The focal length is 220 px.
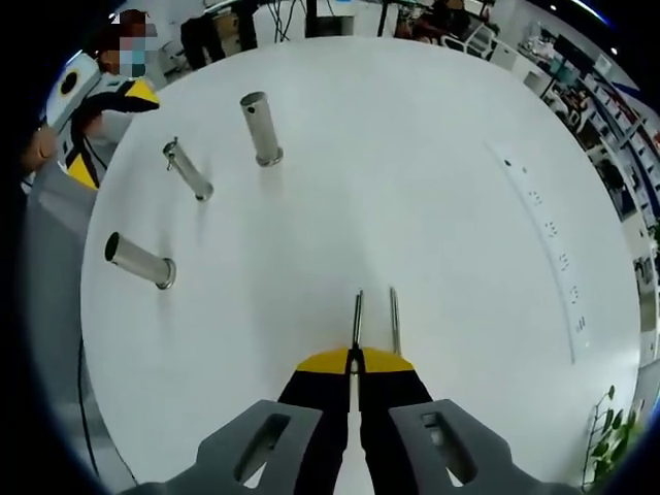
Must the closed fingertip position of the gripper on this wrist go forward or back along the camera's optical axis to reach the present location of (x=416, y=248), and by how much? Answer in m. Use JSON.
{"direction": "forward", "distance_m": 0.029}

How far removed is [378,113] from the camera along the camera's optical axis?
207mm

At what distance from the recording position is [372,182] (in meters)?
0.172

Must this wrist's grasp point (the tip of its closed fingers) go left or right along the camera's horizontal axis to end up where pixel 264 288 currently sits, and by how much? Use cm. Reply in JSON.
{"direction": "left", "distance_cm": 5.7}

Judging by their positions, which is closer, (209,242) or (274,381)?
(274,381)

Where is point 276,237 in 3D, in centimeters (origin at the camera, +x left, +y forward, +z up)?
(4.7, 15.2, 1.0)

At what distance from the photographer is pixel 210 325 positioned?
0.129 meters

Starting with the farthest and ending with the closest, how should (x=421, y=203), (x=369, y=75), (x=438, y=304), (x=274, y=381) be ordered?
(x=369, y=75)
(x=421, y=203)
(x=438, y=304)
(x=274, y=381)

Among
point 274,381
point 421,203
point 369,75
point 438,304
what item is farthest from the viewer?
point 369,75

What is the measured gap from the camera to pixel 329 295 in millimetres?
141

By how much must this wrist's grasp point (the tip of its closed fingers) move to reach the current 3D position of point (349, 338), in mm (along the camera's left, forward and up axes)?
(0, 6, 7)

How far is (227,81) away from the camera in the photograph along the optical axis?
0.242 meters

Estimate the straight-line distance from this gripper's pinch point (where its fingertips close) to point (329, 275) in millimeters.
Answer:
52

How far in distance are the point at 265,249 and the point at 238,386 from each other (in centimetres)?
10.0

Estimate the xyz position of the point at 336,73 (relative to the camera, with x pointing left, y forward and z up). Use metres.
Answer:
(0.009, 0.243, 0.262)

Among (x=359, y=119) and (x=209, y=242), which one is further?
(x=359, y=119)

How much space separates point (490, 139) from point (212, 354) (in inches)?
14.61

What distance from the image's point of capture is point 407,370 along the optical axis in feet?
0.258

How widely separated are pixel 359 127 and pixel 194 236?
0.185 m

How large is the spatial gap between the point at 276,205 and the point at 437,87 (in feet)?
1.038

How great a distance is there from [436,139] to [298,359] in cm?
24.0

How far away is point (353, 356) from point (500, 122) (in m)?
0.384

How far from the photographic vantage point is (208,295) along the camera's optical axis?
0.136 metres

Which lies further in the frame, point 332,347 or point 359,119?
point 359,119

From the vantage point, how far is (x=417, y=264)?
150 millimetres

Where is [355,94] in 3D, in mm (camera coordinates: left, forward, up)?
(-15, 221, 196)

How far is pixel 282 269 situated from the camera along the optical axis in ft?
0.475
